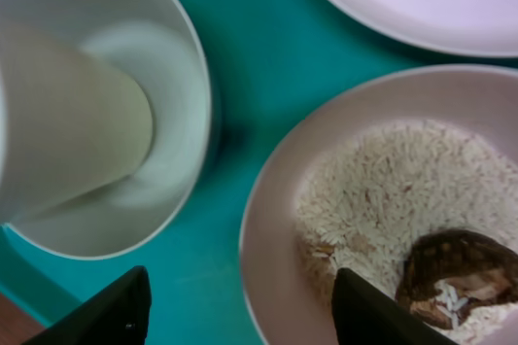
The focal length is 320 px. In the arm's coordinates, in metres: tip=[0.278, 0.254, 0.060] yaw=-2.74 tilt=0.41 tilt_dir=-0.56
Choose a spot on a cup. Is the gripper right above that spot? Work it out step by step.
Cup: pixel (43, 117)
Where the gripper would land: (255, 257)
Error right in the image ≈ -0.056 m
Error up in the image ≈ 0.049 m
Image right, in the arm's axes = (cos(yaw), sin(yaw)) = (cos(-2.74), sin(-2.74)) = (-0.920, -0.391)
Image up, in the arm's axes = (-sin(yaw), cos(yaw)) = (0.391, -0.920)
Move = error right * image right + error up * image up = -0.056 * (-0.920, -0.391) + 0.049 * (0.391, -0.920) = (0.071, -0.023) m
New position = tip + move = (0.278, 0.254) + (0.071, -0.023) = (0.349, 0.231) m
Distance to move = sqrt(0.071^2 + (-0.023)^2) = 0.075 m
Lined up (within 0.02 m)? 0.075 >= 0.02, so no
